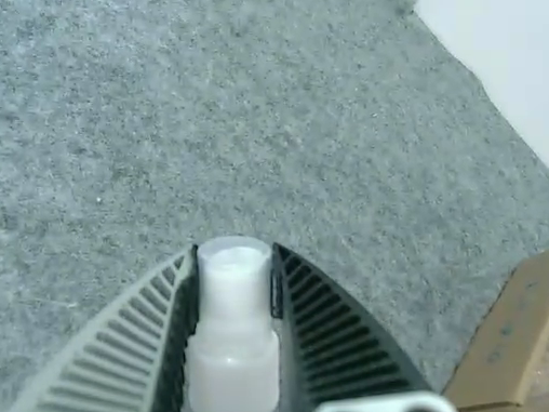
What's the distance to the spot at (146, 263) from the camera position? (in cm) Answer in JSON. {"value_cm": 22.3}
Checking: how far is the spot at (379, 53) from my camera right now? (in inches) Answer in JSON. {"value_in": 16.7}
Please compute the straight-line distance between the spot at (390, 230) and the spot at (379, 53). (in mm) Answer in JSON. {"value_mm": 184}
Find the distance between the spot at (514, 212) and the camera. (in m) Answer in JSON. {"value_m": 0.403}
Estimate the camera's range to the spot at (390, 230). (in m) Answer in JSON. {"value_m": 0.316}
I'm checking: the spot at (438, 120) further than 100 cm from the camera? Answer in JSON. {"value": false}
